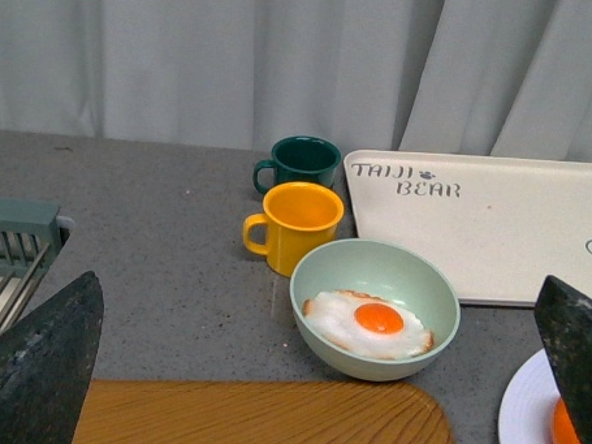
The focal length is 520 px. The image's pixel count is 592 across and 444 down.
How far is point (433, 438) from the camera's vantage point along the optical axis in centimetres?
37.2

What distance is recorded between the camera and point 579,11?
57.8 centimetres

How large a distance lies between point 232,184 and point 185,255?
0.490 feet

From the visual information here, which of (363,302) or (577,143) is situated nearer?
(363,302)

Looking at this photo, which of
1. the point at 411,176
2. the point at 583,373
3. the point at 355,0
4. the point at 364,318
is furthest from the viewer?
the point at 411,176

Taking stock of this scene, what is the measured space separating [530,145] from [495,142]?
4.4 centimetres

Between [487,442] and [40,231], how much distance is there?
0.47 meters

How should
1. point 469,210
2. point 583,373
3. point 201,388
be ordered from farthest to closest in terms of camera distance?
point 469,210, point 201,388, point 583,373

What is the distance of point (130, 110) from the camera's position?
680mm

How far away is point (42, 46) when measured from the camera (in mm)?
622

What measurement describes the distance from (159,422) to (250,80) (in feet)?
1.41

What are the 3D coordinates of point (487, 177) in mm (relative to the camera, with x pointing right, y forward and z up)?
(251, 696, 59)

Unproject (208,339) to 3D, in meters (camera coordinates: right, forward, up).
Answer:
(-0.073, 0.435, -0.097)

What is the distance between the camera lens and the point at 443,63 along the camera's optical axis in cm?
62.3

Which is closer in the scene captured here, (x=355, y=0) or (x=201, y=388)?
(x=201, y=388)

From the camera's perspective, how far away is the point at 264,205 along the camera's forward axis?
48.6 cm

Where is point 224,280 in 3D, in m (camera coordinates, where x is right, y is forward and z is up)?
(-0.069, 0.497, -0.056)

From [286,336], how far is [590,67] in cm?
48.5

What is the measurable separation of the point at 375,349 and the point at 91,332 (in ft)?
1.12

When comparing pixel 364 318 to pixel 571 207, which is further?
pixel 571 207

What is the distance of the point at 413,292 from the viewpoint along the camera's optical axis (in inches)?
18.05

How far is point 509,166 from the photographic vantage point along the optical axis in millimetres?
715

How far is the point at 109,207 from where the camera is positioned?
58.1 centimetres
